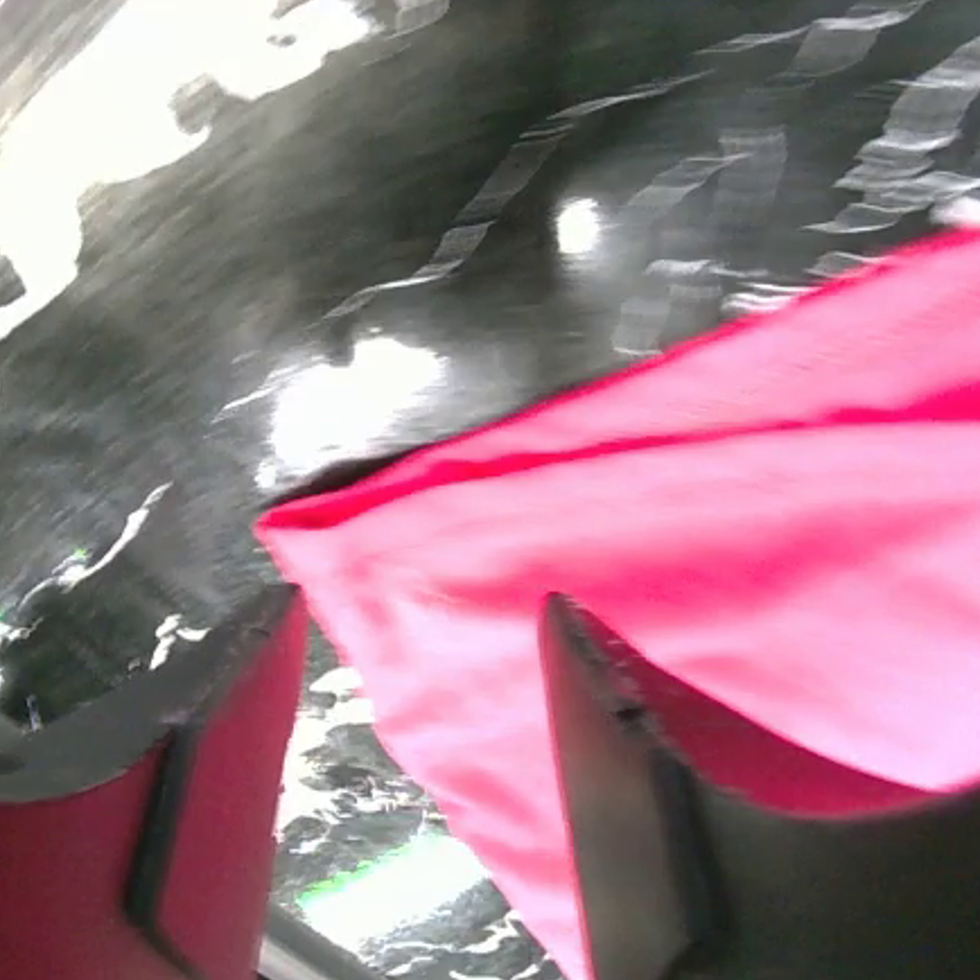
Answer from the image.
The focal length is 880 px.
* **the red cloth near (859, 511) side relative to gripper (left/right):** right
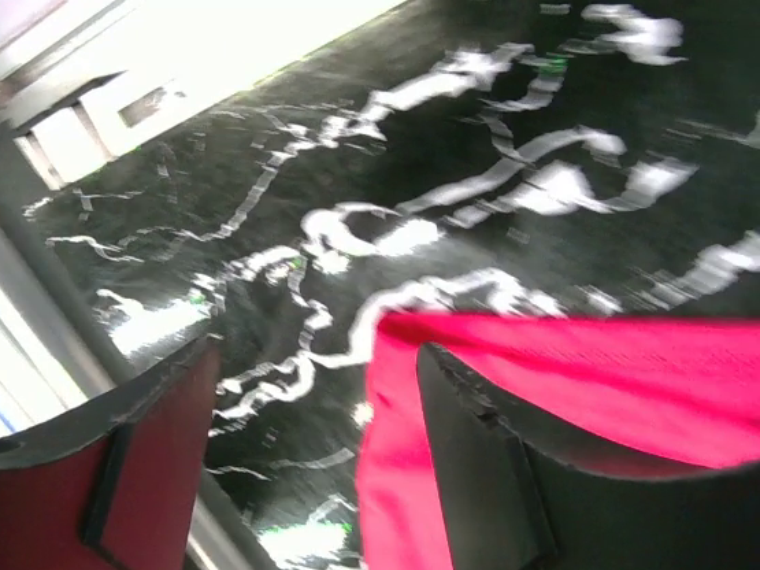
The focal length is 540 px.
* **the red cloth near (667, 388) side relative to gripper (left/right):** right
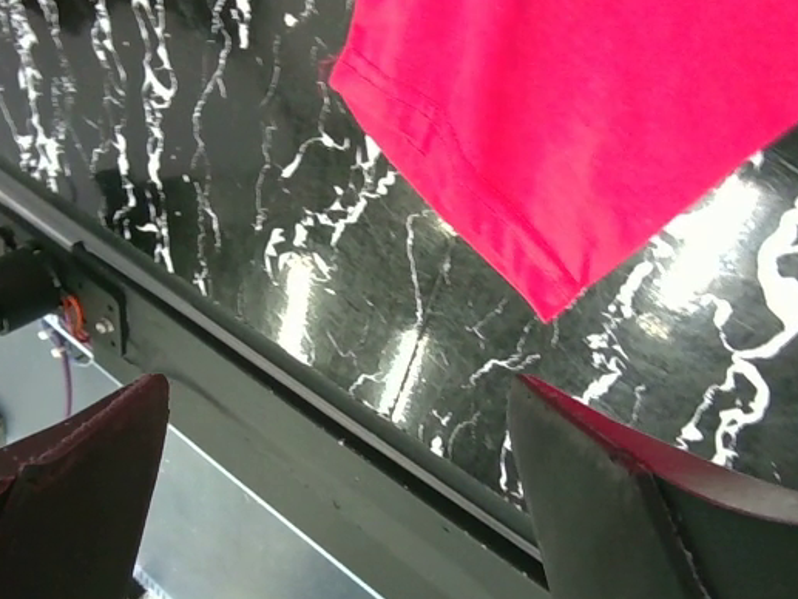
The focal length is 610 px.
* **the red cloth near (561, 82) side relative to gripper (left/right):** right
